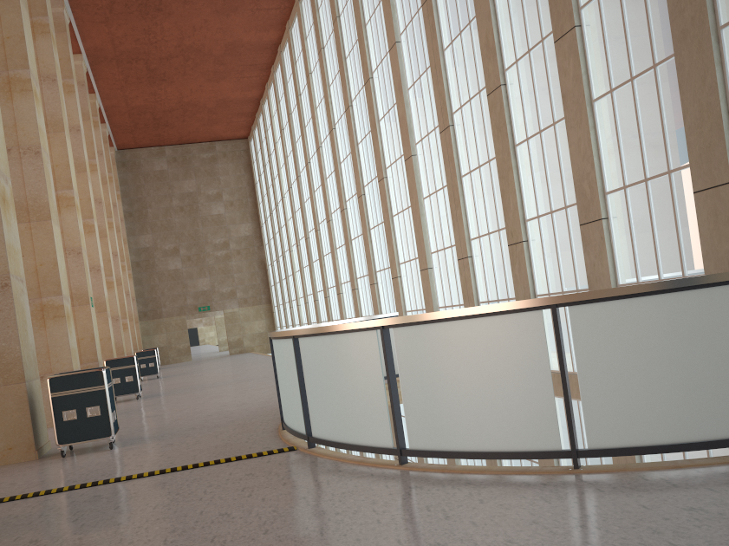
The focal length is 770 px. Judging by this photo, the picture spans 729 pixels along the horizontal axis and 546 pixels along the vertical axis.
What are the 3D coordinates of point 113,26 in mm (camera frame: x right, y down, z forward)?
(-12198, -11928, 37763)

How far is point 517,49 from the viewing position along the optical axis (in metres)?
16.7

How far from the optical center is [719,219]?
11092mm

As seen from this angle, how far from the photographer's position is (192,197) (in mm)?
61997

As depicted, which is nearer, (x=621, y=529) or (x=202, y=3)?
(x=621, y=529)

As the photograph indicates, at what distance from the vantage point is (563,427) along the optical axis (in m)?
16.6

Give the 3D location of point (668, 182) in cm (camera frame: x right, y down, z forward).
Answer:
(480, -142, 1234)

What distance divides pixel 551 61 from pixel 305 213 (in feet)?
93.5

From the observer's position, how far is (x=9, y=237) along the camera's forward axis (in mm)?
14837

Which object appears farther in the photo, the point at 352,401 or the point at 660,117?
the point at 660,117

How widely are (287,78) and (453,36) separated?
81.1 feet

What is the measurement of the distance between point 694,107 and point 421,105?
40.0 ft

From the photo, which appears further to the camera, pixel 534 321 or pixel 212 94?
pixel 212 94

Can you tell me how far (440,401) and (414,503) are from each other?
1.57 metres

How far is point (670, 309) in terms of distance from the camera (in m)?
7.36

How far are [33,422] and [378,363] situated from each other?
842cm

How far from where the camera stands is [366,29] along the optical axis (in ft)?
89.6

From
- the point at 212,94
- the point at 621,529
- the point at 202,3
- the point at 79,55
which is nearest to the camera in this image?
the point at 621,529

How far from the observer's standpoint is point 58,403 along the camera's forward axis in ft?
45.6

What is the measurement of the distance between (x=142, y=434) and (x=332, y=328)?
7776mm

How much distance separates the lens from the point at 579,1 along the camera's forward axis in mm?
14203

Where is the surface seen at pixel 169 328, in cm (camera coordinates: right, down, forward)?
(-1555, 439, 6067)

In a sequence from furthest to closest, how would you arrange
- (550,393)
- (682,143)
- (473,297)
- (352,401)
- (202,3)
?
(202,3)
(473,297)
(682,143)
(352,401)
(550,393)
